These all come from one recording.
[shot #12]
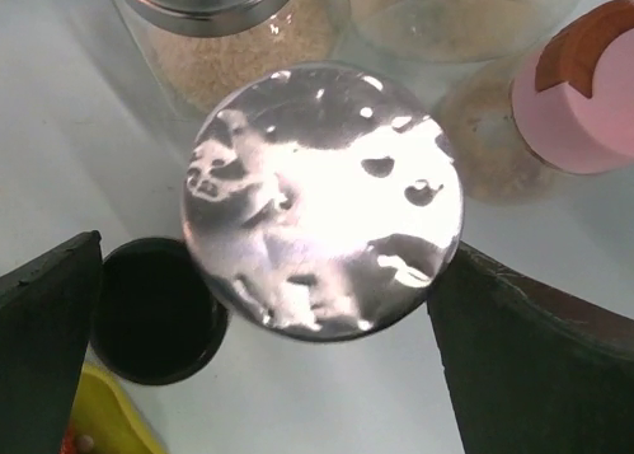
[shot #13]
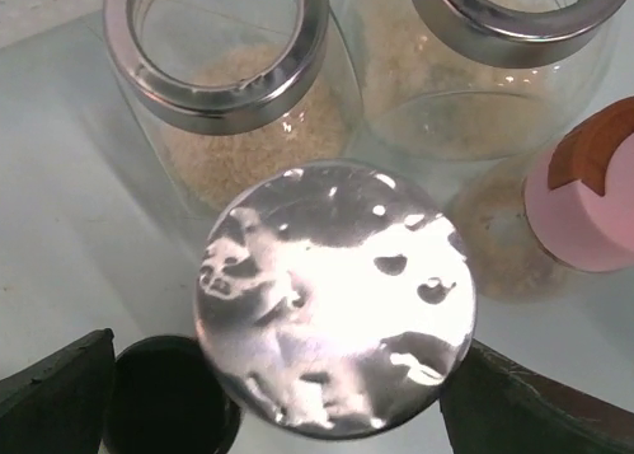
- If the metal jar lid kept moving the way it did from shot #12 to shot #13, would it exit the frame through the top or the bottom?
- The bottom.
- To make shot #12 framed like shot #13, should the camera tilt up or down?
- Up.
